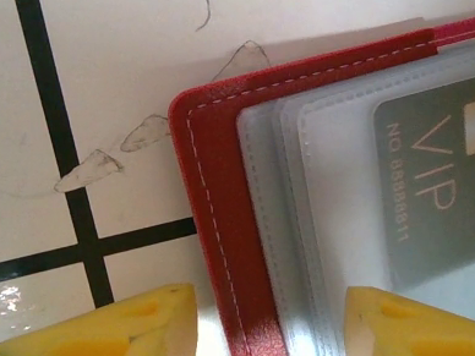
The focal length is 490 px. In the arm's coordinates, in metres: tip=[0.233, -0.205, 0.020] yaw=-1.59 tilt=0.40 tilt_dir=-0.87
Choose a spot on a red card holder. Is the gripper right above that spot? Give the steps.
Red card holder: pixel (205, 111)
Where the gripper would land: (265, 300)
Error right in the image ~ -0.011 m
Error up in the image ~ 0.039 m
Image right, in the arm's axes = (cos(yaw), sin(yaw)) = (cos(-1.59), sin(-1.59)) = (-0.019, -1.000)
Image up, in the arm's axes = (-sin(yaw), cos(yaw)) = (1.000, -0.019)
Move = error right * image right + error up * image up = -0.011 * (-0.019, -1.000) + 0.039 * (1.000, -0.019) = (0.039, 0.010) m
Target = tip + move = (0.233, -0.205) + (0.039, 0.010) = (0.272, -0.195) m
Distance to move = sqrt(0.039**2 + 0.010**2) = 0.040 m
Lined up (within 0.02 m)? 0.040 >= 0.02, so no
